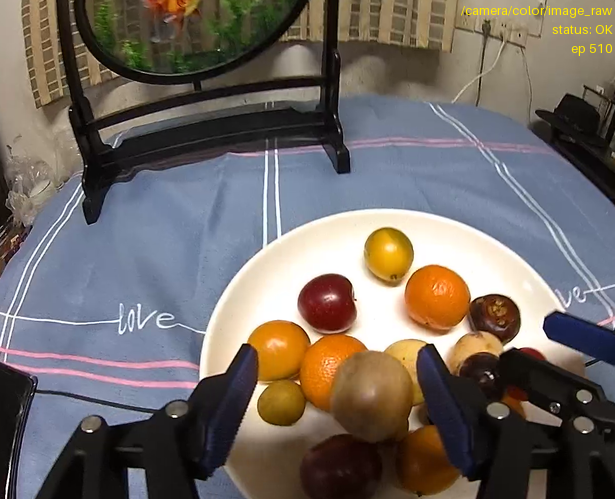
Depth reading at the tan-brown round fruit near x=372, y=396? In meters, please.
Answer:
approx. 0.118 m
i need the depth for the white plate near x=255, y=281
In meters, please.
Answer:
approx. 0.218 m
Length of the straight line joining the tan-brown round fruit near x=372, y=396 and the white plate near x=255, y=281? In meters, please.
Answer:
approx. 0.125 m
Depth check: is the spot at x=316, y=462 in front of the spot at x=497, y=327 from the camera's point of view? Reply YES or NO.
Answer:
YES
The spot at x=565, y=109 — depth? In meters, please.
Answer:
approx. 0.795 m
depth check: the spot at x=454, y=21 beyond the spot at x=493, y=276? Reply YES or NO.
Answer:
YES
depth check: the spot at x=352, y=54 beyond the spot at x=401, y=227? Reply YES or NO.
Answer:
YES
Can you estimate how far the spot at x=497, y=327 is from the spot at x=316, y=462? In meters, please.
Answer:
approx. 0.149 m
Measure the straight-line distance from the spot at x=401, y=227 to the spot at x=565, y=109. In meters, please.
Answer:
approx. 1.165 m
